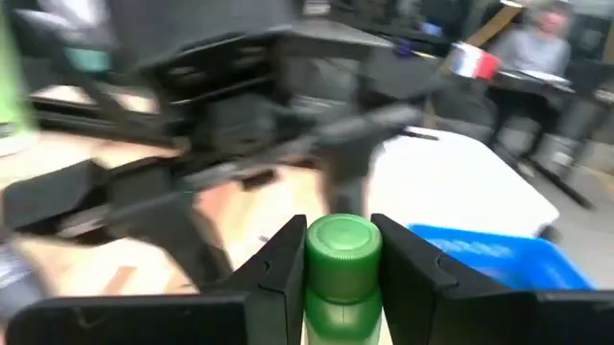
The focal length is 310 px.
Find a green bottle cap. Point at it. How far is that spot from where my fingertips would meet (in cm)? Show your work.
Where the fingertips would meet: at (343, 225), depth ≈ 10.9 cm
Green bottle cap: at (343, 236), depth ≈ 8.9 cm
Forward = object depth - fingertip depth = 8.9 - 10.9 = -2.0 cm
Right of the fingertips ≈ -0.2 cm
Down from the fingertips ≈ 0.0 cm
Straight-line distance = √(forward² + right² + down²) = √((-2.0)² + (-0.2)² + 0.0²) = 2.0 cm
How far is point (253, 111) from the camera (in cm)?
13.1
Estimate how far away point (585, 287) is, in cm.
26.4
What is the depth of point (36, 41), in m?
0.390
